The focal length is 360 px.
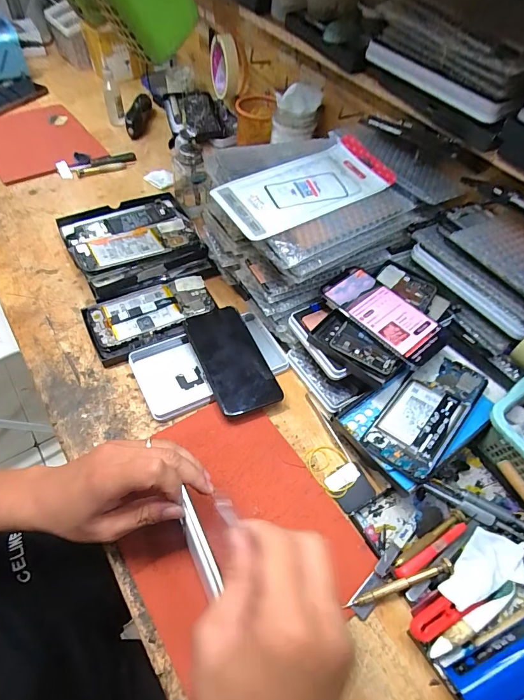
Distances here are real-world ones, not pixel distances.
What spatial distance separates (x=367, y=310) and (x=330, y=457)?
171 mm

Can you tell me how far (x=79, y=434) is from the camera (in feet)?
1.26

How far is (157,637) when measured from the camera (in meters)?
0.28

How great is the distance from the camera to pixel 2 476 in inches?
11.44

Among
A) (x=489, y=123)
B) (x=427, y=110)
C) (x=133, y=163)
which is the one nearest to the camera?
(x=489, y=123)

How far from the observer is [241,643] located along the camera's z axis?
167 millimetres

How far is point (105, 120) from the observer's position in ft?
2.61

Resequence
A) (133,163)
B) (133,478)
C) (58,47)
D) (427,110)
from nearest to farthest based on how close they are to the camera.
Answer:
(133,478) < (427,110) < (133,163) < (58,47)

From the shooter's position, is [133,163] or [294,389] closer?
[294,389]

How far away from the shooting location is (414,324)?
0.42 meters

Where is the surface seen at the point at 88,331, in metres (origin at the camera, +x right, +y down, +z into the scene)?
(-0.228, -0.020, 0.469)

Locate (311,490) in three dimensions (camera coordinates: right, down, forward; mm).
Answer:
(52, 152, 373)

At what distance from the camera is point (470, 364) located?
44.1 centimetres

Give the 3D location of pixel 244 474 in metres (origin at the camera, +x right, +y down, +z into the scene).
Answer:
(-0.019, 0.136, 0.377)

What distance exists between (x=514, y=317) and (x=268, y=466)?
310 mm

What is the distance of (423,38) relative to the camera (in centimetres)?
40.6

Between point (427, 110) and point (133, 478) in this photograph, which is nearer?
point (133, 478)

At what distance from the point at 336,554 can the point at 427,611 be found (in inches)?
3.33

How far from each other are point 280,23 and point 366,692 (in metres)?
0.79

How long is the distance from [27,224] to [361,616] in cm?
69.9

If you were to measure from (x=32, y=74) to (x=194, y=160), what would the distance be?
1.945 ft

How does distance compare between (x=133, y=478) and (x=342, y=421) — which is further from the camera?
(x=342, y=421)

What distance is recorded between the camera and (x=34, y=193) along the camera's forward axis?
626 mm
